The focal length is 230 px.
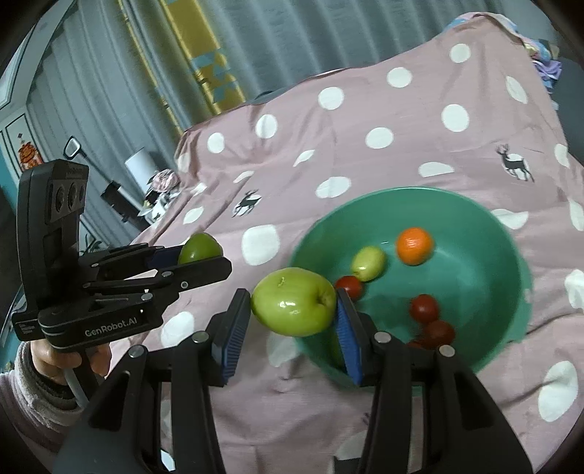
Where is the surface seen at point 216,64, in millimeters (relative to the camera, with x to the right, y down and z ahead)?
(-378, -851, 804)

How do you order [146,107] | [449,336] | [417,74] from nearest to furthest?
1. [449,336]
2. [417,74]
3. [146,107]

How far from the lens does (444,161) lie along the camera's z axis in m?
0.346

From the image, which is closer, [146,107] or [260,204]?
[260,204]

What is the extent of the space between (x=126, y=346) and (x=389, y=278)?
397mm

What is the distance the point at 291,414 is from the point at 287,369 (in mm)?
43

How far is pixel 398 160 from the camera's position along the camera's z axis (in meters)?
0.401

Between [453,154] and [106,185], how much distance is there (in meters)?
1.877

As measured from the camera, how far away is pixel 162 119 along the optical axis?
1010mm

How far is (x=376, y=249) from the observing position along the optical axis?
0.781ft

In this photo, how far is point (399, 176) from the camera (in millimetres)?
364

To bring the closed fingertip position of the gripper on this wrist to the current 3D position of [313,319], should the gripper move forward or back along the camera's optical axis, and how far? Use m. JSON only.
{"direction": "back", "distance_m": 0.032}

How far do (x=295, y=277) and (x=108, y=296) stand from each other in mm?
105

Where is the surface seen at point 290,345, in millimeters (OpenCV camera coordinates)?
(-2, 99, 189)

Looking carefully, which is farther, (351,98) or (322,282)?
(351,98)

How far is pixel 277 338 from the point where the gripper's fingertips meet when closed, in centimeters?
11.1

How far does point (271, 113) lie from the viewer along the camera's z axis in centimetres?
57.5

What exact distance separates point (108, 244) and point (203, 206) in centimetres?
223.4

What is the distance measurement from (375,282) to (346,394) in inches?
5.16

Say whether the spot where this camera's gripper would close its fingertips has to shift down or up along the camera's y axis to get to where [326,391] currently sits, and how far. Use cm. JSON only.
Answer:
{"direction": "down", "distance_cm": 8.1}

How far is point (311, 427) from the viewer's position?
0.127 meters

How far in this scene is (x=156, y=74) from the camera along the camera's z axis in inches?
29.59

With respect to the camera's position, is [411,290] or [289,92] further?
[289,92]

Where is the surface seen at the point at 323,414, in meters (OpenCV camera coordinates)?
(0.023, 0.133, 0.129)

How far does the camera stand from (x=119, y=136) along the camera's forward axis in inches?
42.02

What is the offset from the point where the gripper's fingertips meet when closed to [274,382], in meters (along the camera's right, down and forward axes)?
(-0.017, 0.089, 0.035)

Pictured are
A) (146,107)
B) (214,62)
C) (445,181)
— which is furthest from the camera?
(146,107)
